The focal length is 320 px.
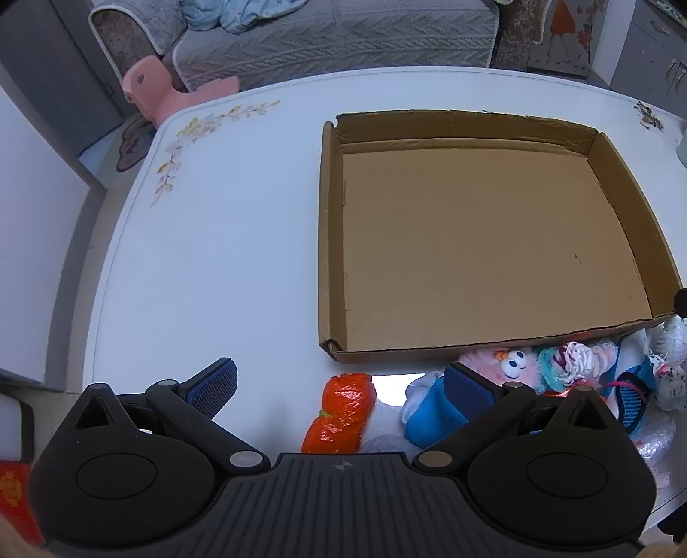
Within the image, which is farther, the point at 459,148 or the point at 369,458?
the point at 459,148

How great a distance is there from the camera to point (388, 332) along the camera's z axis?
25.3cm

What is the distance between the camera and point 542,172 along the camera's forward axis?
0.960 ft

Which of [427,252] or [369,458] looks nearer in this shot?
[369,458]

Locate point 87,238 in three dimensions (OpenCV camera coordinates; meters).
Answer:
(-1.109, -0.247, 1.033)

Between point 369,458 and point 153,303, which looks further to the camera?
point 153,303

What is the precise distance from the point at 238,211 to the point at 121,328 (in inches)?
7.34

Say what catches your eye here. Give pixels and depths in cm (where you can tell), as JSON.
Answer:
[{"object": "orange crinkled plastic packet", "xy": [341, 412]}, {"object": "white glossy tabletop", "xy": [214, 266], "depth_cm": 30.3}]

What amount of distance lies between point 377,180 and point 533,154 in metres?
0.189

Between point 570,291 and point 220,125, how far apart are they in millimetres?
482

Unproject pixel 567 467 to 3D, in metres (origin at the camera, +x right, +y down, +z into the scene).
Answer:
(0.048, 0.037, 0.051)

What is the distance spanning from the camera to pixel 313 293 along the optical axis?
10.99 inches

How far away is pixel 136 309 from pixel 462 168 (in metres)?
0.381

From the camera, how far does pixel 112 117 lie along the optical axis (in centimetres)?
128.4

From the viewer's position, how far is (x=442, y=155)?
313 mm

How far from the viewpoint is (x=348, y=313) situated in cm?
26.3

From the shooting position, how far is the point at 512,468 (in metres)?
0.055

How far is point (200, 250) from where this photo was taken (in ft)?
1.029
